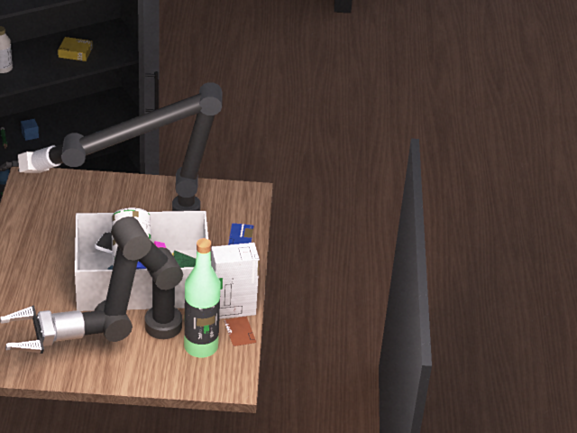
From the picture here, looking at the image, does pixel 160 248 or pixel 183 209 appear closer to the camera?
pixel 160 248

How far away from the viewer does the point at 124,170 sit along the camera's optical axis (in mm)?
4606

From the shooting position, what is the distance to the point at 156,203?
348.6cm

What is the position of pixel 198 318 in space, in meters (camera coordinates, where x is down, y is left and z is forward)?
(0.219, 0.192, 3.014)

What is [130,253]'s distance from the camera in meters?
2.920

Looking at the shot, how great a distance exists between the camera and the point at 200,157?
3.337 metres

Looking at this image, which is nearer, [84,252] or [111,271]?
[111,271]

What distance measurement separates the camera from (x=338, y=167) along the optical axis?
15.421 feet

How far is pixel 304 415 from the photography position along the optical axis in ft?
12.618

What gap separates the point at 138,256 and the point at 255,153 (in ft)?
6.005

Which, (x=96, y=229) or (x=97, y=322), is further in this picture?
(x=96, y=229)

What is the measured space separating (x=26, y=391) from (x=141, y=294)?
345 millimetres

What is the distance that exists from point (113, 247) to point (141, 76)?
0.773m

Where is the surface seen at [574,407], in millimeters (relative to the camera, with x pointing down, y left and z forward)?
(532, -799, 3928)

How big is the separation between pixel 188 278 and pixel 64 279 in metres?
0.412

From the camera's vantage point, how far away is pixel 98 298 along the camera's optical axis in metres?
3.160

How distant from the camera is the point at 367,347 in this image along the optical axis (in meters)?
4.059

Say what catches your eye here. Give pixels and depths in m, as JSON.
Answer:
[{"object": "bottle", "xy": [202, 305], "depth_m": 2.988}, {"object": "card", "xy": [241, 234], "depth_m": 3.414}]
